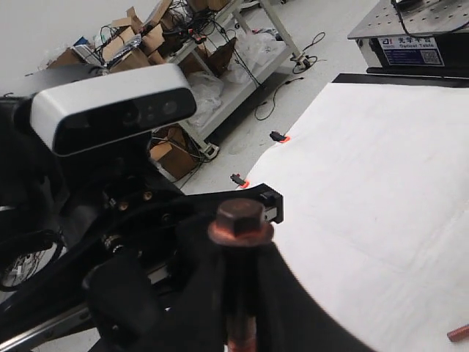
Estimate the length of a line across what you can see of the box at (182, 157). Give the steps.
Real size ≈ 29.2 cm
Edges: (164, 141), (194, 168)
Size in the image = sqrt((194 - 164)^2 + (168 - 141)^2) = 40 px
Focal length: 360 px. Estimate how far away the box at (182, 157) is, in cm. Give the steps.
Distance from the camera = focal length * real size / size in the image = 360 * 29.2 / 40 = 262.8 cm
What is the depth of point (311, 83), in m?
2.369
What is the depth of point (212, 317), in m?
0.078
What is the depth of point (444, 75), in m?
0.625
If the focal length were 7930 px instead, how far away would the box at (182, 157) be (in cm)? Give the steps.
Distance from the camera = focal length * real size / size in the image = 7930 * 29.2 / 40 = 5788.9 cm
